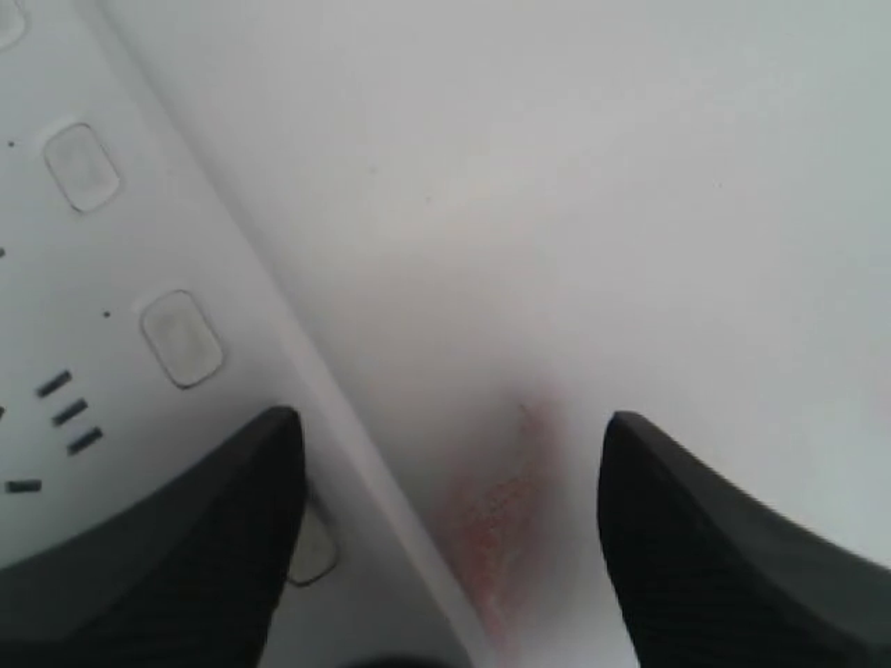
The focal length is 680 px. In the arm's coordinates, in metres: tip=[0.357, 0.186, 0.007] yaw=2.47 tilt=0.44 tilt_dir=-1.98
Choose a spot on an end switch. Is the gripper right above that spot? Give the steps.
End switch: at (313, 547)
Going straight down, the gripper lands at: (461, 475)
Offset right in the image: about -0.025 m
Offset up in the image: about -0.011 m
Image right, in the arm's axes = (cos(yaw), sin(yaw)) = (cos(2.47), sin(2.47)) = (-0.783, 0.622)
Image up, in the arm's axes = (-sin(yaw), cos(yaw)) = (-0.622, -0.783)
Move = offset right * image right + offset up * image up = -0.025 * (-0.783, 0.622) + (-0.011) * (-0.622, -0.783) = (0.026, -0.007) m
Target = tip + move = (0.357, 0.186) + (0.026, -0.007) = (0.383, 0.179) m
Distance to move = sqrt(0.026^2 + (-0.007)^2) = 0.027 m
Lined up (within 0.02 m)? 0.027 >= 0.02, so no
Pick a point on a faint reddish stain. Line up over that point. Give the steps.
Faint reddish stain: at (494, 517)
Going straight down, the gripper lands at: (461, 475)
Offset right in the image: about 0.007 m
Offset up in the image: about -0.009 m
Image right, in the arm's axes = (cos(yaw), sin(yaw)) = (cos(2.47), sin(2.47)) = (-0.783, 0.622)
Image up, in the arm's axes = (-sin(yaw), cos(yaw)) = (-0.622, -0.783)
Move = offset right * image right + offset up * image up = 0.007 * (-0.783, 0.622) + (-0.009) * (-0.622, -0.783) = (0.000, 0.011) m
Target = tip + move = (0.357, 0.186) + (0.000, 0.011) = (0.357, 0.197) m
Distance to move = sqrt(0.000^2 + 0.011^2) = 0.011 m
Lined up before moving (within 0.02 m)? 0.011 < 0.02, so yes
